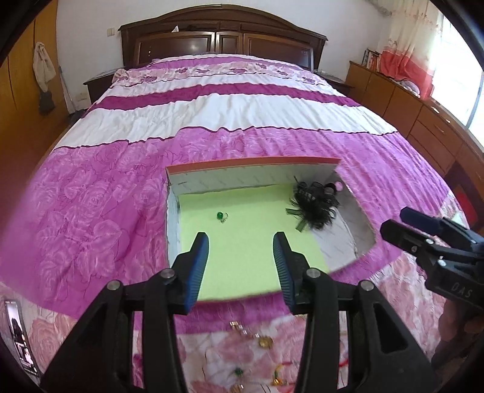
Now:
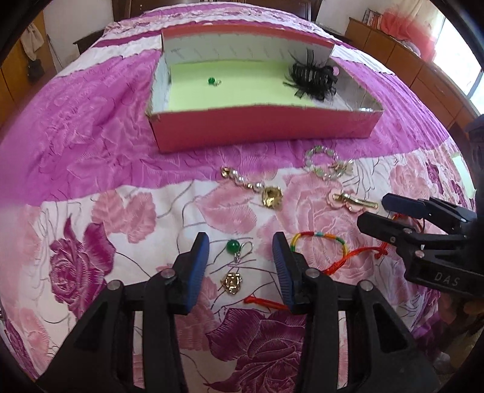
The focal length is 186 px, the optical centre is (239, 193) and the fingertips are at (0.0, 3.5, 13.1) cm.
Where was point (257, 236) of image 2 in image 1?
[254, 366]
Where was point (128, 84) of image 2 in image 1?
[139, 211]
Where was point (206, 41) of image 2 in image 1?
[212, 175]
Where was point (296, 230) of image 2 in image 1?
[280, 361]
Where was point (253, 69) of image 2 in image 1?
[258, 195]
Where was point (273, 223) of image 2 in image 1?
[265, 358]
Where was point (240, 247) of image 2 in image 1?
[243, 372]
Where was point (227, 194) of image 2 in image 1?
[234, 341]
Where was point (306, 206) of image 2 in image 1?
[290, 345]
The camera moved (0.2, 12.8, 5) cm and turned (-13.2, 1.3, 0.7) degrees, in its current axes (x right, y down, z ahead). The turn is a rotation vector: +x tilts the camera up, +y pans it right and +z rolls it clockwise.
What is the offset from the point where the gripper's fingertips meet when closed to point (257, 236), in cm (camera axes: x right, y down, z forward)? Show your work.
Match in image 1: (254, 366)
Lens distortion: too large to triangulate
Depth: about 13.4 cm
Right of the camera = (x - centre x) * depth / focal length = (257 - 239) * 13.4 / 186 = 1.3 cm
Down from the camera = (y - centre y) * depth / focal length = (236 - 193) * 13.4 / 186 = 3.1 cm
From the fingertips = (right, down, depth) - fingertips = (1.3, 3.1, 13.4) - (0.0, 3.5, 13.1) = (1.3, -0.4, 0.3) cm
Between the fingers? yes
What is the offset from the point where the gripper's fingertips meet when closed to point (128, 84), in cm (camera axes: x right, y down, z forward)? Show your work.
Match in image 1: (139, 211)
Lens distortion: too large to triangulate
Depth: about 19.9 cm
Right of the camera: about -16.0 cm
Down from the camera: about -15.7 cm
From the fingertips = (right, down, depth) - fingertips = (-16.0, -15.7, 19.9) - (0.0, 3.5, 13.1) = (-16.0, -19.2, 6.8) cm
Between the fingers? no
